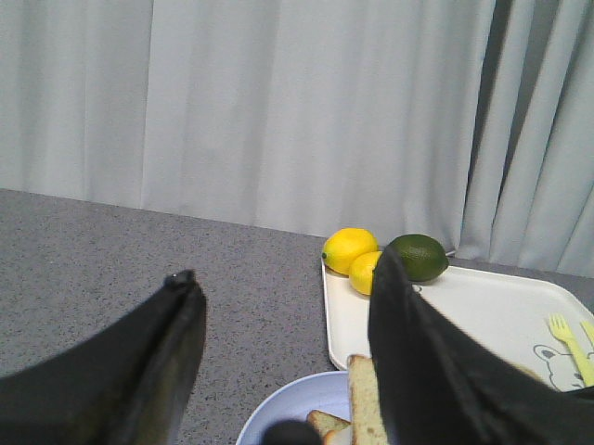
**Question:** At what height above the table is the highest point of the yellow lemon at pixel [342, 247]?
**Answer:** around 61 mm

